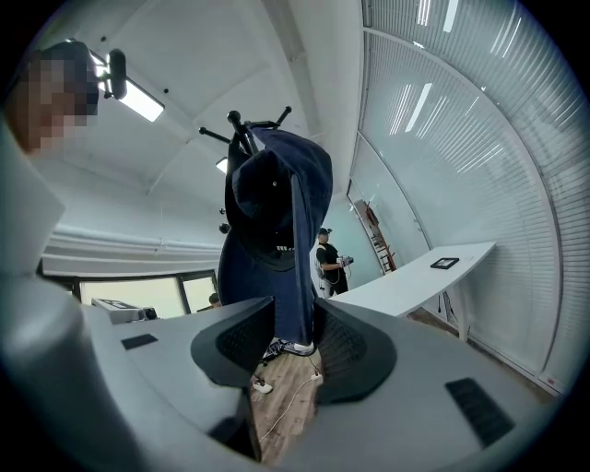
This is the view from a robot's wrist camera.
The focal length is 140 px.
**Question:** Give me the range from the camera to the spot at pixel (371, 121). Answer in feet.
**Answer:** 3.4 ft

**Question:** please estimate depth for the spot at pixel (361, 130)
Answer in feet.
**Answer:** 4.1 ft

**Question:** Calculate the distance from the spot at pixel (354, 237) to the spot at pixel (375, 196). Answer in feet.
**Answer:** 4.7 ft

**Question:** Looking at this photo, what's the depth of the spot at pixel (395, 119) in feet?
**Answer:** 2.5 ft

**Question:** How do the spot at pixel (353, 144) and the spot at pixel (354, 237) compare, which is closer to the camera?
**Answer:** the spot at pixel (353, 144)

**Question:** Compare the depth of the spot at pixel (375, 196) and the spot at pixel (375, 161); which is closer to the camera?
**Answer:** the spot at pixel (375, 161)

